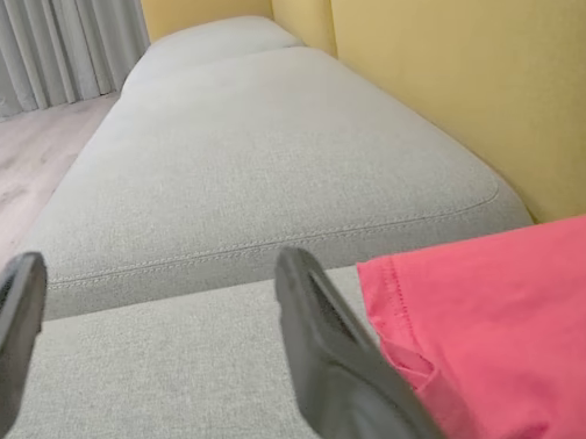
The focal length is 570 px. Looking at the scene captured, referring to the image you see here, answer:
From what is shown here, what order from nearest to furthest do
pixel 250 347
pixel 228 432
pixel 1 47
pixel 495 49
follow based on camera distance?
pixel 228 432
pixel 250 347
pixel 495 49
pixel 1 47

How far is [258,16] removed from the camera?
7.921 feet

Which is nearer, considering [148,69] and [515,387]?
[515,387]

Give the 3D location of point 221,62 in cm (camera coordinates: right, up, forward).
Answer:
(-18.0, 40.0, 145.7)

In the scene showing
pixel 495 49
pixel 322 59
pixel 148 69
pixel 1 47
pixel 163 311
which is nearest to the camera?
pixel 163 311

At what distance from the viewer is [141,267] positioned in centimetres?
55.6

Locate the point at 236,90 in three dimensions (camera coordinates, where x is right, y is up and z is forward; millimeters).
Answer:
(-103, 239, 1063)

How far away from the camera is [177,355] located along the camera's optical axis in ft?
1.103

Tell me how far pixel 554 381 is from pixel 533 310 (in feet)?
0.137

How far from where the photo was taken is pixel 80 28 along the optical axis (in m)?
3.347

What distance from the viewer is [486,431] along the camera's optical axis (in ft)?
0.668

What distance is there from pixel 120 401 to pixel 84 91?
353.4 cm

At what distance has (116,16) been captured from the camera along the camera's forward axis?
3361 mm

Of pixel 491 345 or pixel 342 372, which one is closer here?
pixel 342 372

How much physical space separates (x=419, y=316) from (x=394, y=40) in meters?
0.832

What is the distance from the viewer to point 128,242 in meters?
0.578

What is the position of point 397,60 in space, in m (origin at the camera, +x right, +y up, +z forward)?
(0.167, 0.264, 1.021)

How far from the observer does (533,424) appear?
0.669 feet

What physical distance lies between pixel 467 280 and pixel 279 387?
4.10 inches

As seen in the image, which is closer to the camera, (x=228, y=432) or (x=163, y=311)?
(x=228, y=432)

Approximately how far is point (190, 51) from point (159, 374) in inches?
66.03

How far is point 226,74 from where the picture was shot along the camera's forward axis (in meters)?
1.229

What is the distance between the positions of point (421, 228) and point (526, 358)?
35.3cm
